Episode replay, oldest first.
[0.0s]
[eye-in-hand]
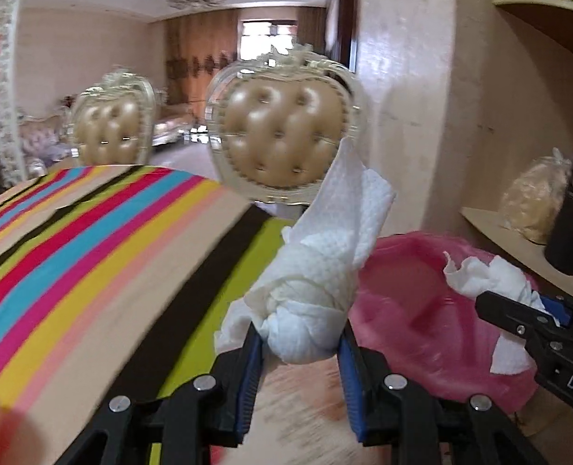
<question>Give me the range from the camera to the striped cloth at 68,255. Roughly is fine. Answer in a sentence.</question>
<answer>The estimated depth of the striped cloth at 68,255 from the camera is 32 centimeters.</answer>
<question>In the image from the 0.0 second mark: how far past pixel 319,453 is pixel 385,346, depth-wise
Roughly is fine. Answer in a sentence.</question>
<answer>The distance from the camera to pixel 385,346 exceeds that to pixel 319,453 by 5 centimeters.</answer>
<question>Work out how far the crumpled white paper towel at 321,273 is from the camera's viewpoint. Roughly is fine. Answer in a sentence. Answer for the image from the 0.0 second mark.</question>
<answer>The crumpled white paper towel at 321,273 appears at a camera distance of 11 centimeters.</answer>
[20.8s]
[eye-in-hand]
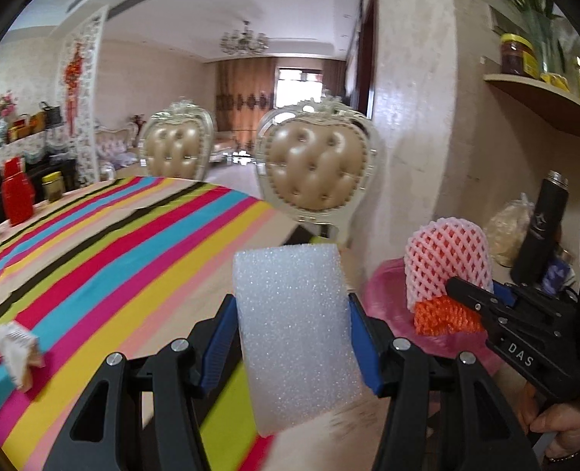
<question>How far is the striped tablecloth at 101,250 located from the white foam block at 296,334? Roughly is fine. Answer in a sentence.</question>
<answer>The distance of the striped tablecloth at 101,250 from the white foam block at 296,334 is about 44 centimeters.</answer>
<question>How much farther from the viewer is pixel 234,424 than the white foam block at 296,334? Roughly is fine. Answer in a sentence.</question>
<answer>The distance from the camera to pixel 234,424 exceeds that to the white foam block at 296,334 by 4 centimeters.</answer>
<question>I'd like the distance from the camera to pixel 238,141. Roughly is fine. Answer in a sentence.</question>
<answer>Along the camera's viewing axis, pixel 238,141 is 526 centimeters out.</answer>
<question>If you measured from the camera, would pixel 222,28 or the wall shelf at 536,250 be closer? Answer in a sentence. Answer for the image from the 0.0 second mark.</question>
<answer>In the comparison between pixel 222,28 and the wall shelf at 536,250, the closer to the camera is the wall shelf at 536,250.</answer>
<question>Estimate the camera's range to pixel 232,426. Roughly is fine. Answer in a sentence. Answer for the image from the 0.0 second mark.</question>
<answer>The distance between the lens and pixel 232,426 is 6 centimeters.</answer>
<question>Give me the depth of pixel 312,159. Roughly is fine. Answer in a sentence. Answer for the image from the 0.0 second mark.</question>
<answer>Seen from the camera, pixel 312,159 lies at a depth of 96 centimeters.</answer>
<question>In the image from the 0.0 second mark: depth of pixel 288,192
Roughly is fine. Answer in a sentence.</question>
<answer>In camera coordinates, pixel 288,192 has a depth of 104 centimeters.</answer>
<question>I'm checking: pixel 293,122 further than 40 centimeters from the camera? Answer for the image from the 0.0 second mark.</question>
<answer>Yes.</answer>
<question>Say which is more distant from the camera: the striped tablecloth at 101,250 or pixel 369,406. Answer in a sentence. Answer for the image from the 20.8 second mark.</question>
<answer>Comparing how far the striped tablecloth at 101,250 and pixel 369,406 are from the camera, the farther is the striped tablecloth at 101,250.</answer>
